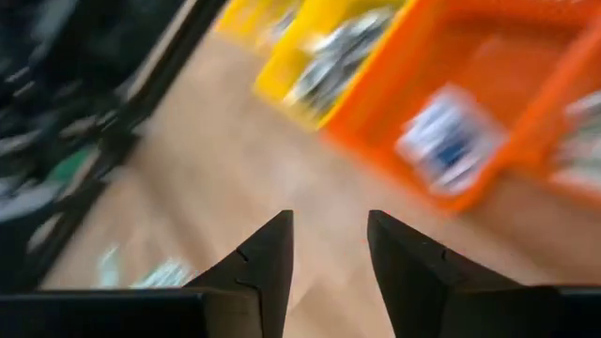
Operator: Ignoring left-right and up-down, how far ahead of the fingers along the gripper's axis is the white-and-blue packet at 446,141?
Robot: In the gripper's forward direction, the gap from the tips to the white-and-blue packet at 446,141 measures 4 in.
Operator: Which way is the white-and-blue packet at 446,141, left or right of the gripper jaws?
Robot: To reach the white-and-blue packet at 446,141, the hand has to go right.
